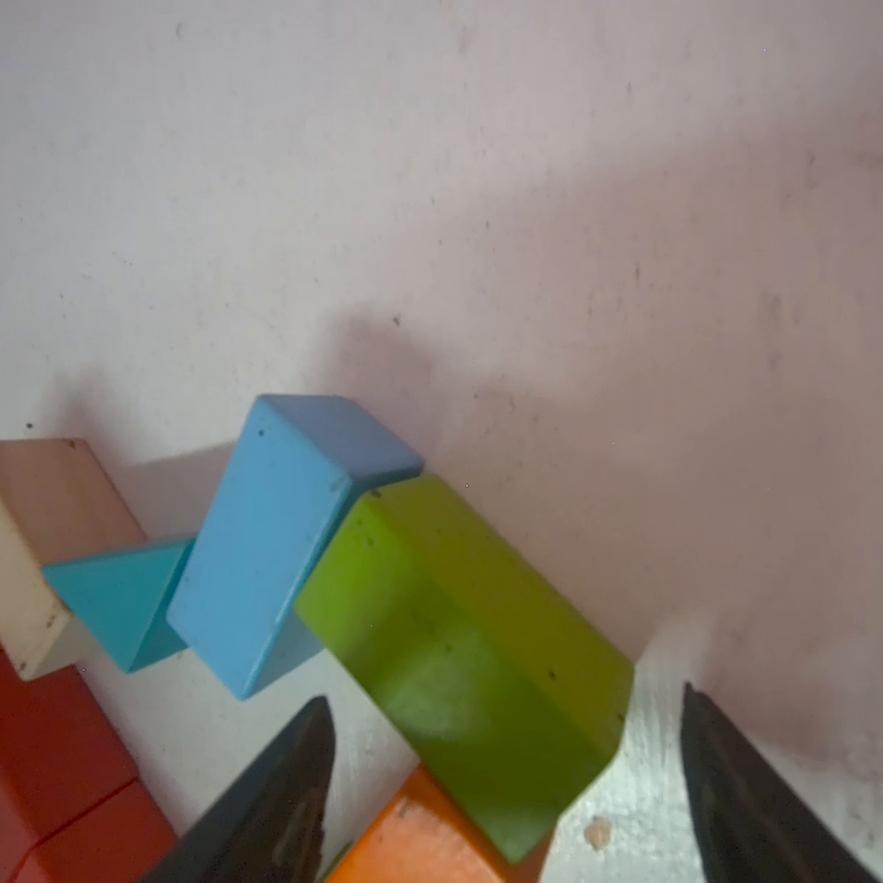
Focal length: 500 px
(1) How far left/right must the TCP travel to sit in line with the light blue brick at (x=266, y=536)?
Solution: 5 centimetres left
(2) How far left or right of the fingertips is the teal wedge?
Solution: 10 centimetres left
(3) By how much should the gripper move forward to bring its tips level with the plain wood brick at (x=21, y=536)?
Solution: 4 centimetres
(4) Would moving the gripper 5 centimetres in its pointing direction leave it still before the light blue brick at (x=266, y=536)?
Solution: no
(5) how far left or right do the fingers have to go to be in line with the plain wood brick at (x=21, y=536)
Solution: 13 centimetres left
(6) With 1.1 centimetres more along my pointing direction, would I still be short of the teal wedge?
Solution: yes
